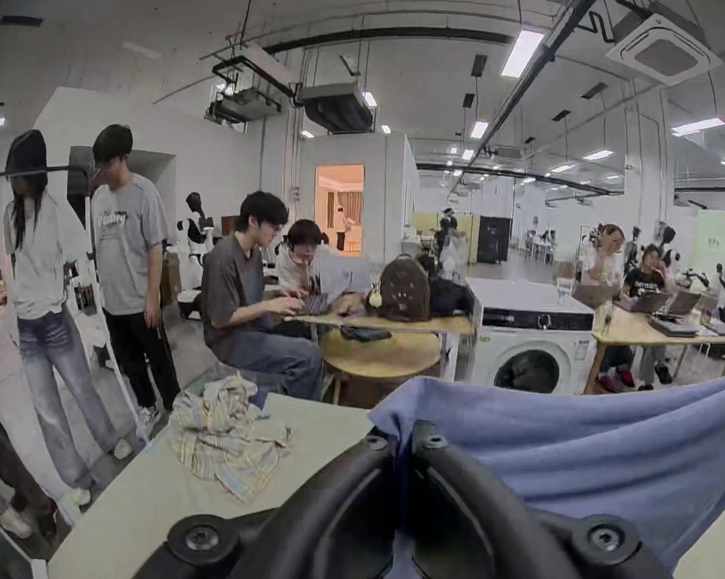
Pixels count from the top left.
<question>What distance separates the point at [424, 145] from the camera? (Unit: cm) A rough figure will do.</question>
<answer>Approximately 703 cm.</answer>
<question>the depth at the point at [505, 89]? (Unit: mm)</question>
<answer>Around 5141 mm.</answer>
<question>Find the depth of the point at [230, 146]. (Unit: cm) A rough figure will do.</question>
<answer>Approximately 478 cm.</answer>
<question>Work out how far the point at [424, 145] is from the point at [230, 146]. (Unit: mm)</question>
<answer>Estimated: 5009 mm.</answer>
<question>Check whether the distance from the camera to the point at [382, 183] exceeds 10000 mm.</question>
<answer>No.</answer>
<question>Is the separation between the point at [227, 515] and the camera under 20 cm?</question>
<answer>No.</answer>
